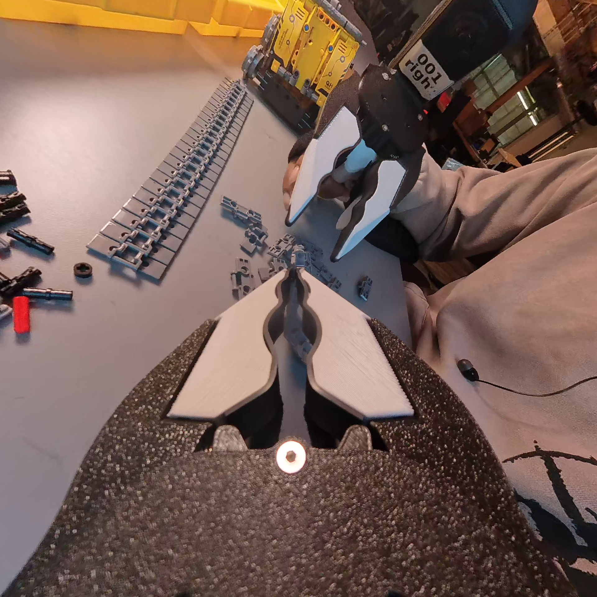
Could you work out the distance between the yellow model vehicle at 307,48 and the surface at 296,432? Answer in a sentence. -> The segment joining the yellow model vehicle at 307,48 and the surface at 296,432 has a length of 0.412 m.
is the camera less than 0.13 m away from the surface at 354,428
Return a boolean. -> true
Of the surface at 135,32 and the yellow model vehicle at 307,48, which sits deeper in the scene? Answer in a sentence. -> Measured from the camera, the farther of the surface at 135,32 and the yellow model vehicle at 307,48 is the yellow model vehicle at 307,48.
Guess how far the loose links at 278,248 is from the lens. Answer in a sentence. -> The range from the camera to the loose links at 278,248 is 0.220 m.
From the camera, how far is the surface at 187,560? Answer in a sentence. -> Measured from the camera, the surface at 187,560 is 0.039 m away.
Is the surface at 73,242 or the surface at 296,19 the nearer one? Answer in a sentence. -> Of the surface at 73,242 and the surface at 296,19, the lower depth value goes to the surface at 73,242.
